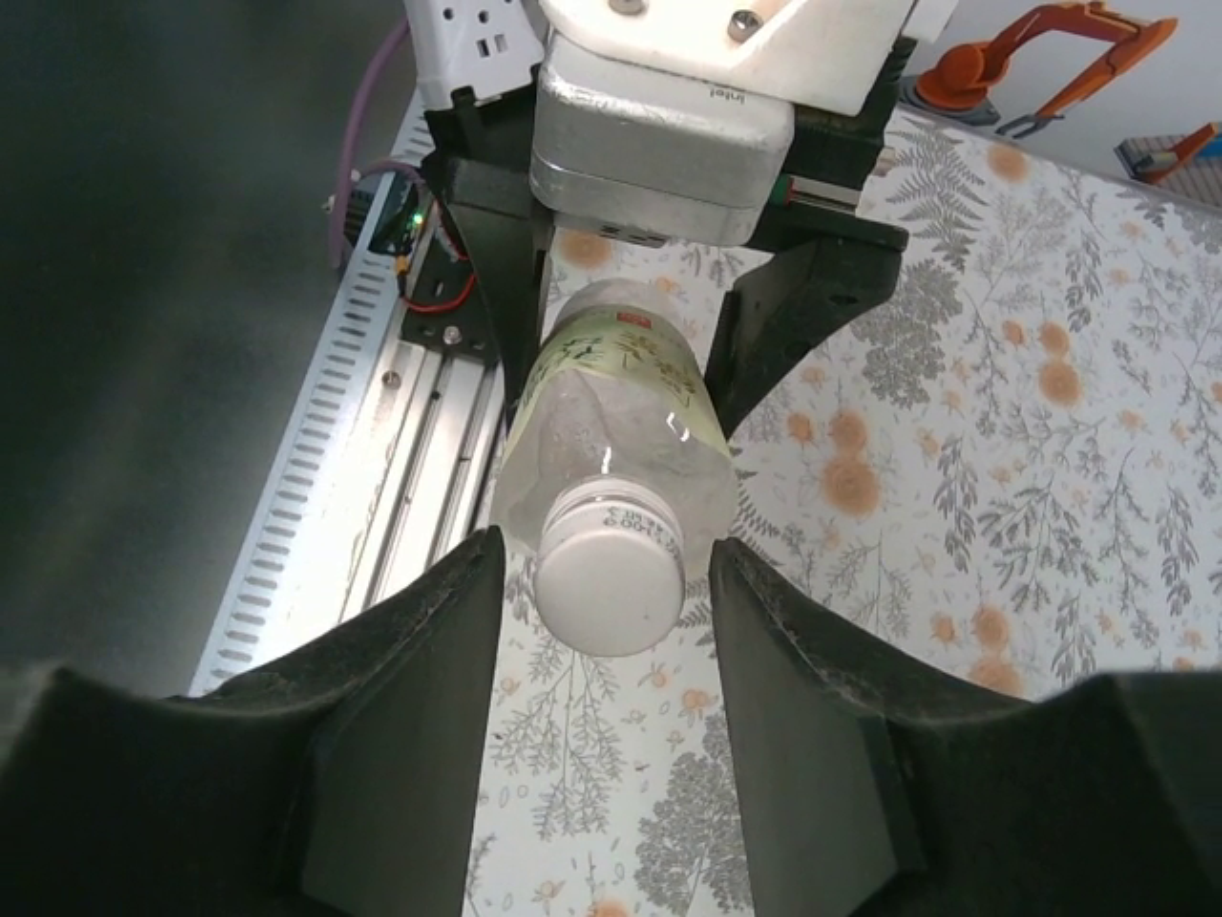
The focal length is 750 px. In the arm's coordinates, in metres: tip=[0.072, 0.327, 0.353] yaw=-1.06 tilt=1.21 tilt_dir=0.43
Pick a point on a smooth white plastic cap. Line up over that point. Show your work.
Smooth white plastic cap: pixel (608, 568)
Where the gripper would land: (605, 552)
Gap right in the picture ≈ -0.001 m
Gap up in the picture ≈ -0.004 m
Picture right, in the arm's axes = (cos(yaw), sin(yaw)) = (cos(-1.06), sin(-1.06)) = (0.489, -0.872)
Picture up, in the arm's axes = (-sin(yaw), cos(yaw)) = (0.872, 0.489)
Move = gap right × picture right + gap up × picture up = -0.001 × (0.489, -0.872) + (-0.004) × (0.872, 0.489) = (-0.004, -0.001) m
Target = tip + move = (0.072, 0.327) + (-0.004, -0.001) = (0.068, 0.326) m
Distance to move = √((-0.004)² + (-0.001)²) = 0.004 m
Already lined up (within 0.02 m)? 0.004 < 0.02, so yes
